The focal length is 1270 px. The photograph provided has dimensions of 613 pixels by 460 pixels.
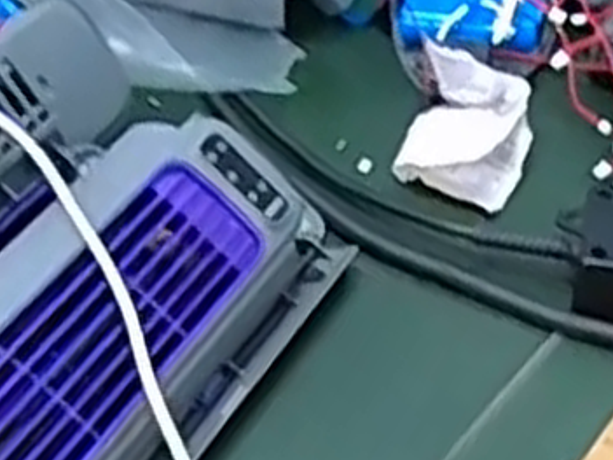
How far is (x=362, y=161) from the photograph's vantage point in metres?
0.57

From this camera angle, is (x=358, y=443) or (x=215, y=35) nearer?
(x=358, y=443)

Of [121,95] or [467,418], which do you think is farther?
[121,95]

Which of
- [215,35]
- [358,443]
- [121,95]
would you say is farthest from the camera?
[215,35]

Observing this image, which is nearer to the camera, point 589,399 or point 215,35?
point 589,399

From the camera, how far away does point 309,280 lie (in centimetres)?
51.2

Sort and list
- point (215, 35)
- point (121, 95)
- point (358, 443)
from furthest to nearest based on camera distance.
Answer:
1. point (215, 35)
2. point (121, 95)
3. point (358, 443)

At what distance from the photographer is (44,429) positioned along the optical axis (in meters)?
0.42

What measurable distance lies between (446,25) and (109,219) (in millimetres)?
212

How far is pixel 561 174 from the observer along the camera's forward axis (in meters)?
0.56

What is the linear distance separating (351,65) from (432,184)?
3.65 inches

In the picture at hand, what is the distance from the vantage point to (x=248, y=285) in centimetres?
47.5

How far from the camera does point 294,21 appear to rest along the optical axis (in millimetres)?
624

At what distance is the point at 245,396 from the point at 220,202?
0.239 feet

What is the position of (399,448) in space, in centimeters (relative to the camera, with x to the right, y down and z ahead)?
(3.4, 8.0, 46.6)

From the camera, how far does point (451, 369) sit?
1.604 feet

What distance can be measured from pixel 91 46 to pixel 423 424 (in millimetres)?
204

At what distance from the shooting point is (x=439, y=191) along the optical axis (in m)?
0.55

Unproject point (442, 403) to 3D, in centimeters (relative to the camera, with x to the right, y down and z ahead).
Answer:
(5.1, 6.6, 47.9)

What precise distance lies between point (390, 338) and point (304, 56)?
17.4 cm

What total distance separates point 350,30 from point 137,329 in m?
0.24

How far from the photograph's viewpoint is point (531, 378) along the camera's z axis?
48.5cm

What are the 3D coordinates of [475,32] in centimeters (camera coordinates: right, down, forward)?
(7.8, -9.1, 58.9)
